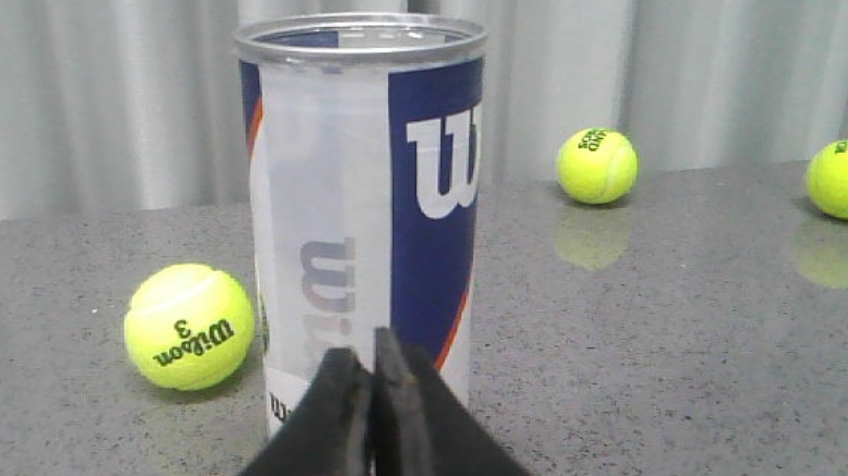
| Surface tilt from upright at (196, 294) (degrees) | 60 |
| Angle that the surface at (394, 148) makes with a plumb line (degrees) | 2 |
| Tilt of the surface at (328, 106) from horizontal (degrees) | 89 |
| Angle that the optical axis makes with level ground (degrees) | 24 |
